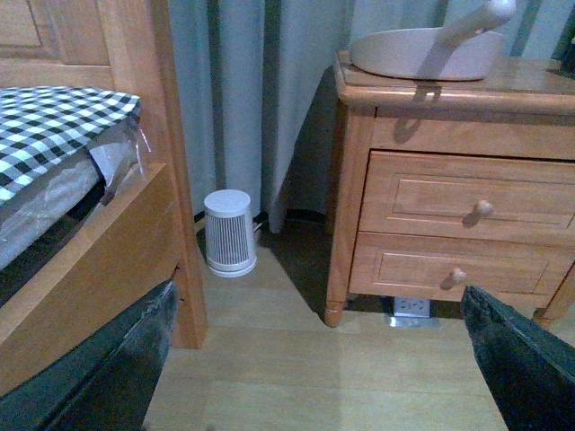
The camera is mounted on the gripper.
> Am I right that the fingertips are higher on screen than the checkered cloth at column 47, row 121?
No.
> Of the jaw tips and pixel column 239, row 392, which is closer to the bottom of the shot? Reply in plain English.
Pixel column 239, row 392 is closer to the bottom edge than the jaw tips.
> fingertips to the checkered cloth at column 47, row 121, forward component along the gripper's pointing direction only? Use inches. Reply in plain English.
10.2 inches from the fingertips.
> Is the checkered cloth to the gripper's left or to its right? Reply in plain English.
Left, I think.
